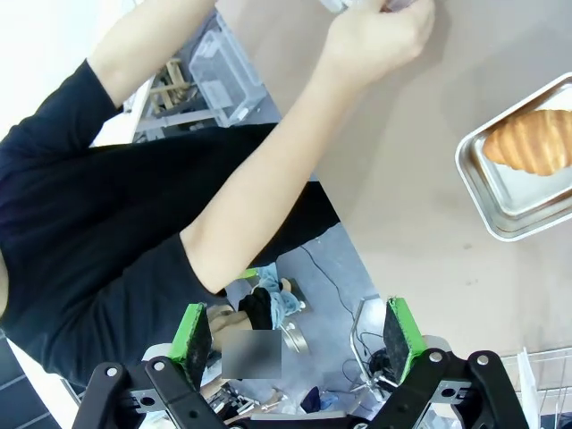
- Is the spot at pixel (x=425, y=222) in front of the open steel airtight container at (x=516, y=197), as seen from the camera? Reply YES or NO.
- NO
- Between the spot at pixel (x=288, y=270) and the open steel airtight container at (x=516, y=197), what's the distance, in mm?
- Straight line: 1883 millimetres.
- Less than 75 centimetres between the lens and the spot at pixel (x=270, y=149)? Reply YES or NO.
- YES
